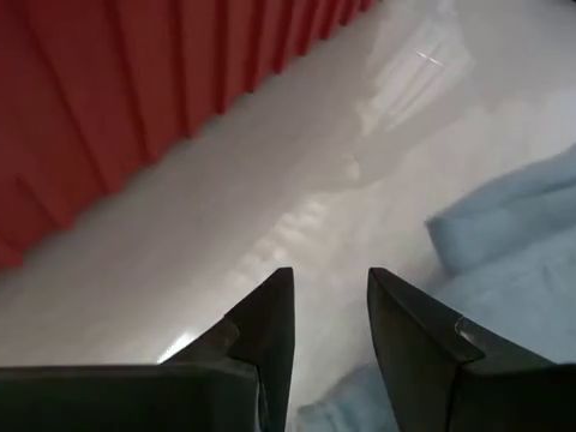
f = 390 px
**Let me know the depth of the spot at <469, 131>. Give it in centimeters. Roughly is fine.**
33 centimeters

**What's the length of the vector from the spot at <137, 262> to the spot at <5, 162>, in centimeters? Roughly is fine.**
9 centimeters

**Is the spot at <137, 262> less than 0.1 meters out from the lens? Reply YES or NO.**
NO

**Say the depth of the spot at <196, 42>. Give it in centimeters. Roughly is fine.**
21 centimeters

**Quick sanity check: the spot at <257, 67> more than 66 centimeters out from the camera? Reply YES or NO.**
NO

